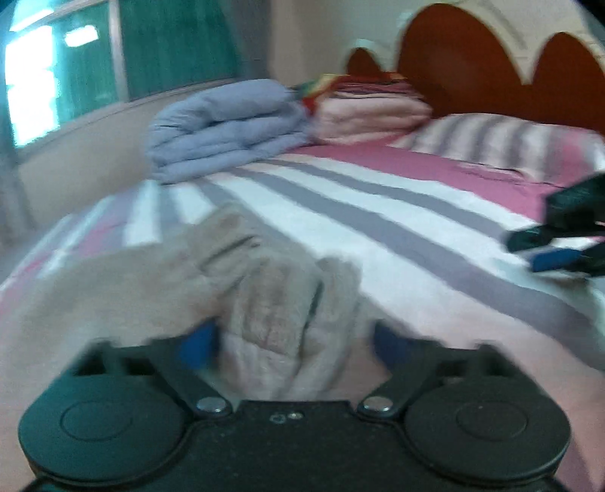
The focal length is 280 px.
the striped bed cover at [378, 212] depth (from camera):
337 millimeters
closer to camera (the surface at [301, 207] vs the surface at [459, 175]):
the surface at [301, 207]
the surface at [110, 180] ↔ the striped bed cover at [378, 212] distance:
1477 millimeters
the surface at [492, 218] → the surface at [351, 119] length:
674 millimeters
the surface at [492, 218] or the surface at [351, 119] farther away:
the surface at [351, 119]
